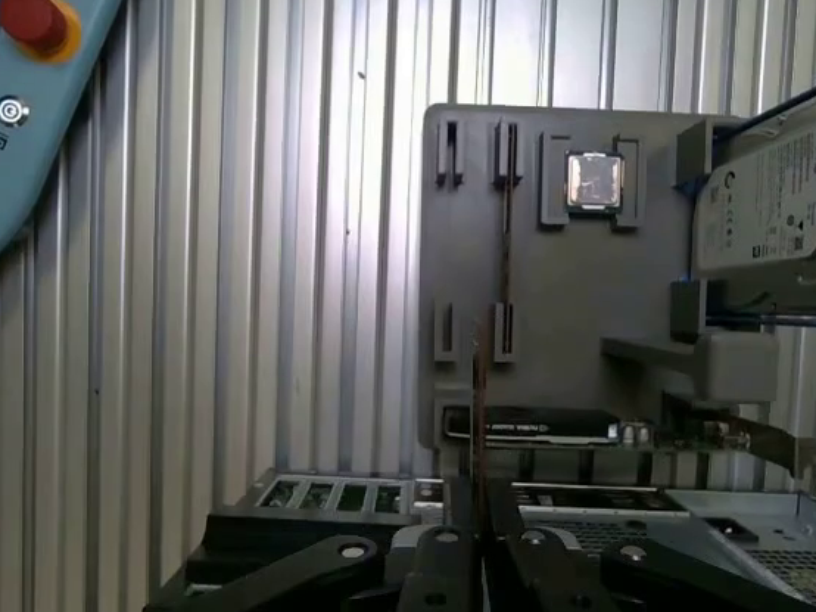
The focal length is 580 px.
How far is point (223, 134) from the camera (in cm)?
36.1
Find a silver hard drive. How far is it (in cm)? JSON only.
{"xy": [796, 218], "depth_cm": 27.0}
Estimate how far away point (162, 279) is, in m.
0.365
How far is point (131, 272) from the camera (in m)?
0.362
